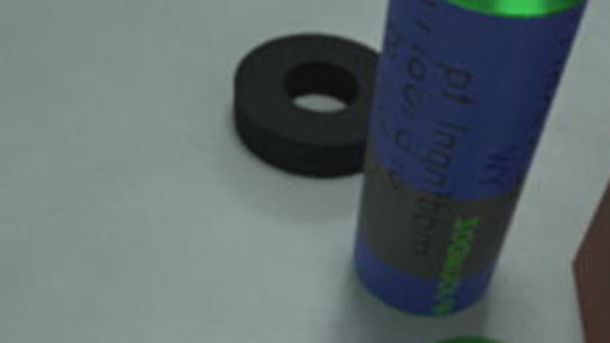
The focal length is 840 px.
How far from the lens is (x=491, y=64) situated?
215 millimetres

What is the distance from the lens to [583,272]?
11.92 inches

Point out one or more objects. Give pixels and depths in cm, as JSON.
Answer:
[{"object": "can", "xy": [463, 94], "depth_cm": 22.3}]

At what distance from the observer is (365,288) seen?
11.82 inches

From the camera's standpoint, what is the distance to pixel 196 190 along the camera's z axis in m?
0.336

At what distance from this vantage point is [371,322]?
29.5 cm

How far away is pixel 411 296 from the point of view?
285mm

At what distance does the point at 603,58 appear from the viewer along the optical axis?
0.416 meters

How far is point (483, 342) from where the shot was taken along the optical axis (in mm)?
229
